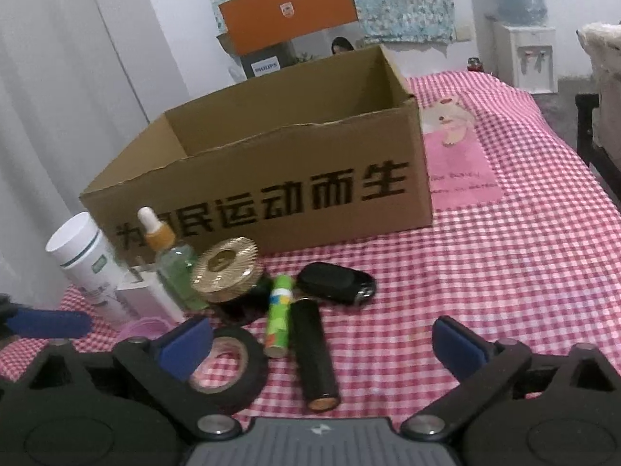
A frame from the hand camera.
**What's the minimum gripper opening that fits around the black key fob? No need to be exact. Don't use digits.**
Twenty-six millimetres.

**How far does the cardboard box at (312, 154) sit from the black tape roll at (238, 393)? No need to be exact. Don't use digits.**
One hundred sixty-six millimetres.

